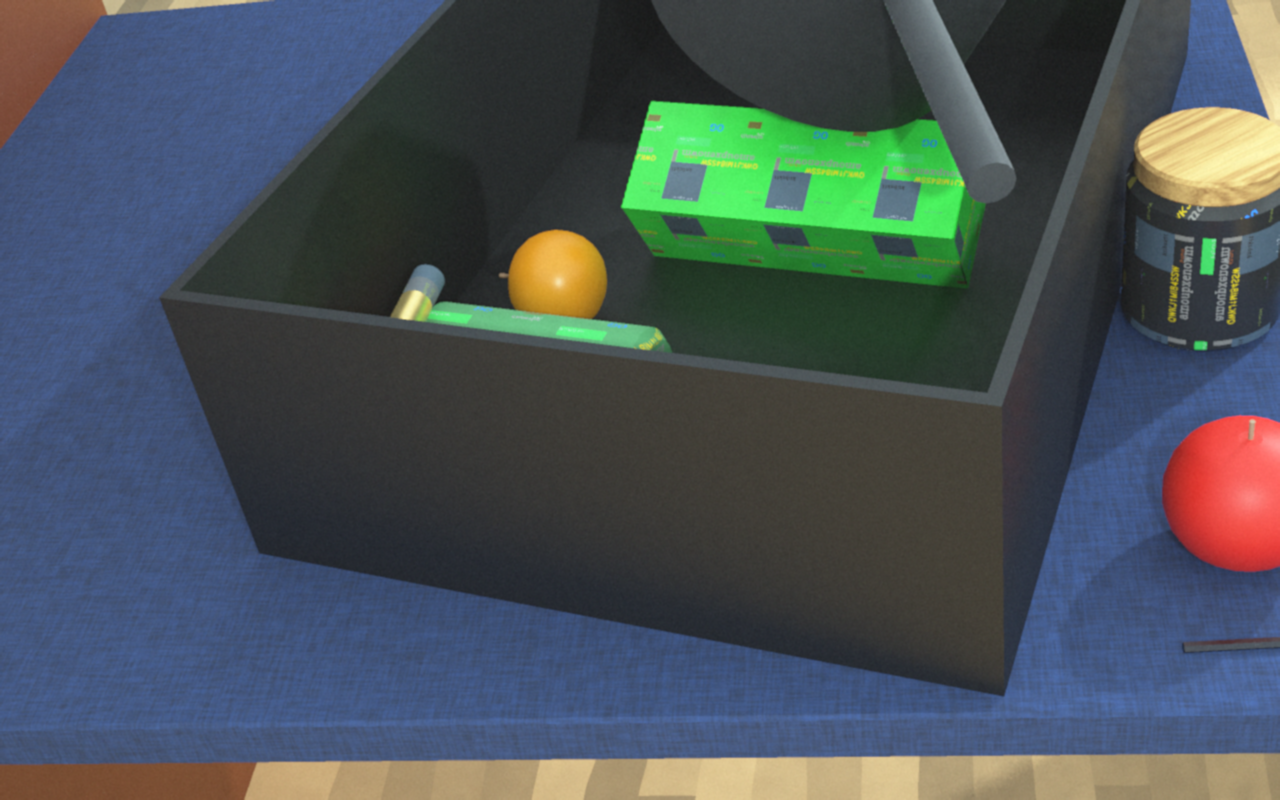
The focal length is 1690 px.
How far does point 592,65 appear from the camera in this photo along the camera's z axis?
3.951ft

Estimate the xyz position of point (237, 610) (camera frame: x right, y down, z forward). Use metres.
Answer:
(-0.209, 0.109, 0.875)

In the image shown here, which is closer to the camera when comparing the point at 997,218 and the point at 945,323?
the point at 945,323

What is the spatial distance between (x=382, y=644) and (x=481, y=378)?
0.17 m

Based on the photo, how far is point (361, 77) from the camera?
132.8cm

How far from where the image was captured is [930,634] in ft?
2.47

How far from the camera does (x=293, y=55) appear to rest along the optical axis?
4.513 ft

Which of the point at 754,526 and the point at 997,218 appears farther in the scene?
the point at 997,218

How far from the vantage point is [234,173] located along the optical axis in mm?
1236

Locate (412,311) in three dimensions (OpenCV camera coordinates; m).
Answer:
(-0.123, -0.048, 0.914)

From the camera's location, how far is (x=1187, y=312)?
2.974ft

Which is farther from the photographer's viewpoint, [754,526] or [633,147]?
[633,147]

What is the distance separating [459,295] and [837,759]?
2.588 ft

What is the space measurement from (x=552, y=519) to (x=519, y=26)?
42.1 centimetres

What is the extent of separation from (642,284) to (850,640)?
34.1 centimetres

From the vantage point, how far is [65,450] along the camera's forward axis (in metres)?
1.00

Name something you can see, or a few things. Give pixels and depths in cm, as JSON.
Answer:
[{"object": "box", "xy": [802, 196], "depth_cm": 97.7}]

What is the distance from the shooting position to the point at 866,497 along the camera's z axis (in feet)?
2.34
